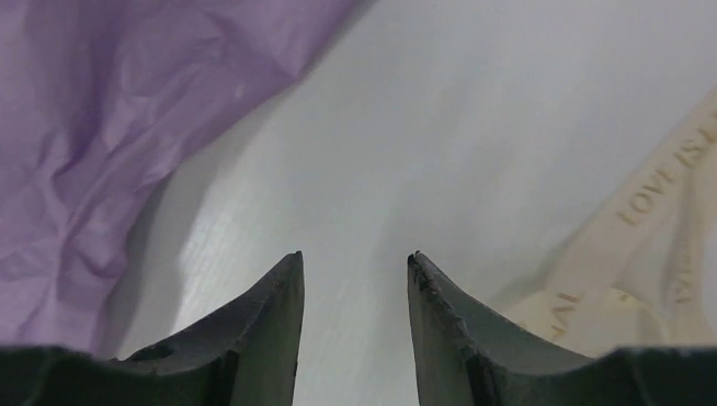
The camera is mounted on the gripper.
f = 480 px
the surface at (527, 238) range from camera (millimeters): 209
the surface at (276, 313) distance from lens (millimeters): 97
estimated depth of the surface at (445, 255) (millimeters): 213
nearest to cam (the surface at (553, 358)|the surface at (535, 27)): surface at (553, 358)
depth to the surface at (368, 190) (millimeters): 215
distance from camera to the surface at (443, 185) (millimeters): 214
